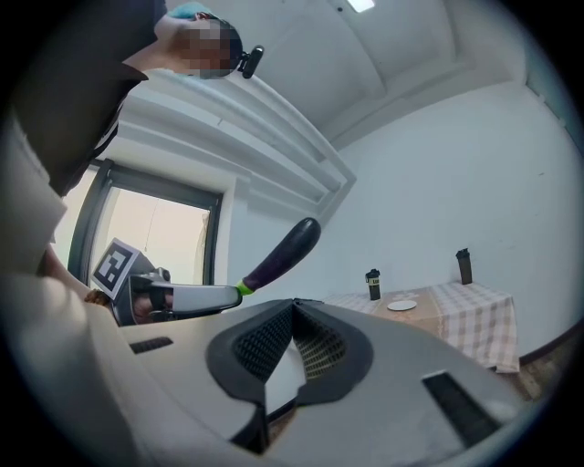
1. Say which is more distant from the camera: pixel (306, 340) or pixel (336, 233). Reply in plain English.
Pixel (336, 233), by depth.
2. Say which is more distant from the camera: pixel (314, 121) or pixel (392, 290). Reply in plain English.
Pixel (314, 121), by depth.
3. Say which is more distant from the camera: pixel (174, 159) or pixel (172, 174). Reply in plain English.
Pixel (172, 174), by depth.
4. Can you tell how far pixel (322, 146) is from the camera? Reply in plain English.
Around 96.6 cm.
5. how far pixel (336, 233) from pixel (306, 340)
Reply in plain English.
Best guess: 143.9 cm.
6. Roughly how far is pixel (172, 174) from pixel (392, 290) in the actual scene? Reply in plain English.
Estimated: 190.9 cm.
